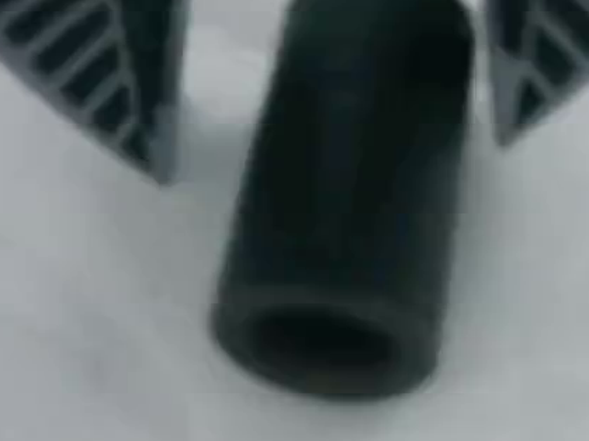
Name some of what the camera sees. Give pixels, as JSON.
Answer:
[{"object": "black sleeve", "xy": [342, 246]}]

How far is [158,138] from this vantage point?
0.106 meters

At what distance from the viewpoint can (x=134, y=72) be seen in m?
0.095

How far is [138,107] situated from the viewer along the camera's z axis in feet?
0.324

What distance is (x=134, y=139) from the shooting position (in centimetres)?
10.3

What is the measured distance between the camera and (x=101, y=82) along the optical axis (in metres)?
0.096
